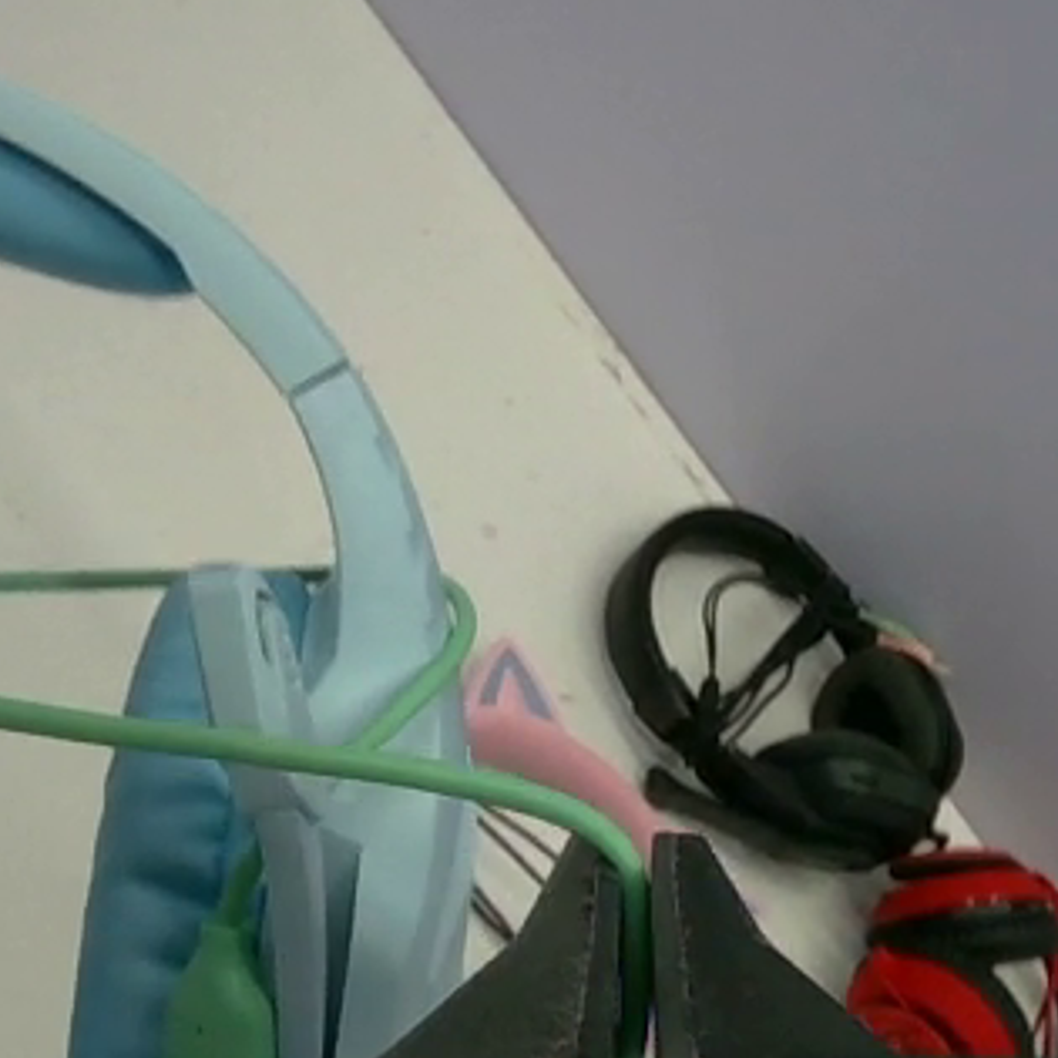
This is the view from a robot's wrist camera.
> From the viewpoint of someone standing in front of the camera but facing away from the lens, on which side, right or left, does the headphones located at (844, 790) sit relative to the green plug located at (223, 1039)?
right
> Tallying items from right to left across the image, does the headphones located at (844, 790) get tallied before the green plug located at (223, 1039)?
yes
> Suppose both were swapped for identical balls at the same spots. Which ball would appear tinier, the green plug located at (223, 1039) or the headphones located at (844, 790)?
the headphones
